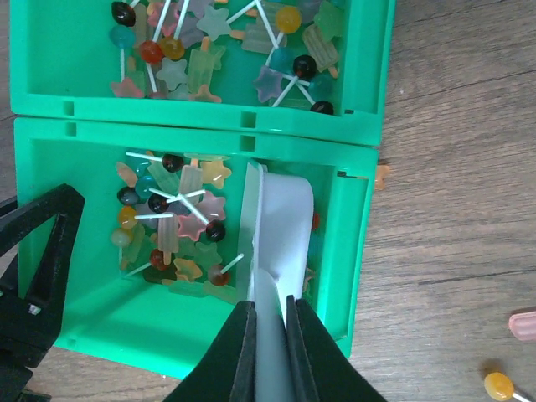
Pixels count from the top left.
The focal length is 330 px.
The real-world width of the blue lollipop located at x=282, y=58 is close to 1.4 cm.
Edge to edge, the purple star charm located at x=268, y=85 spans 1.8 cm.
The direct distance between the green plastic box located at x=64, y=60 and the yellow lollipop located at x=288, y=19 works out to 12.6 cm.
